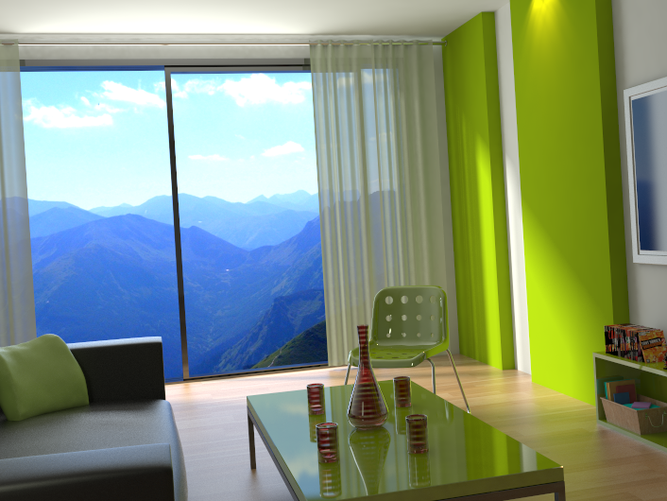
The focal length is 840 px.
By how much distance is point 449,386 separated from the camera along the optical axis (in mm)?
5684

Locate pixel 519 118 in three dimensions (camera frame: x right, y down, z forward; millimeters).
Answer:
(1246, -885, 5539)

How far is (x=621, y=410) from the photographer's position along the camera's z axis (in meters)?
4.20

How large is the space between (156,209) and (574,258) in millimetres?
8643

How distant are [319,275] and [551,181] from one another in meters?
7.87

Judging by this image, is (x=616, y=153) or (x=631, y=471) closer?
(x=631, y=471)

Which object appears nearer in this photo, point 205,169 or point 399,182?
point 399,182

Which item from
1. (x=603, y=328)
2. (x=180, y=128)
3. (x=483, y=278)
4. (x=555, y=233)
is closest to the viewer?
(x=603, y=328)

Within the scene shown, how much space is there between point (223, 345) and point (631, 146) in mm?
9220

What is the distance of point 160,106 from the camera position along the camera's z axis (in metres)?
12.5

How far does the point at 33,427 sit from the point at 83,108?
9.40 metres

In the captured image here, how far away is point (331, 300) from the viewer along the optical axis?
261 inches

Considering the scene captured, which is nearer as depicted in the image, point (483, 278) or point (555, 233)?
point (555, 233)

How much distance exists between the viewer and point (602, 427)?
4.33 m

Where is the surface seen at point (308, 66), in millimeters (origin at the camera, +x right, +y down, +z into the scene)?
(-200, -1477, 6720)

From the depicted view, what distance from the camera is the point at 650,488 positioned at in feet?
11.0

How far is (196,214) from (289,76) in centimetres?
252

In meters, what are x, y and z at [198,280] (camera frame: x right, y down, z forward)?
(-2.00, 0.44, 12.69)

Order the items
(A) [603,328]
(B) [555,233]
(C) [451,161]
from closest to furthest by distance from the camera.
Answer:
(A) [603,328]
(B) [555,233]
(C) [451,161]

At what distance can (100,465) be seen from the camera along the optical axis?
1951 mm

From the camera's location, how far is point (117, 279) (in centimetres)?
1239

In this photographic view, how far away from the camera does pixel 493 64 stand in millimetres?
6066

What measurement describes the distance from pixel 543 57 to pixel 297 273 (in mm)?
8071
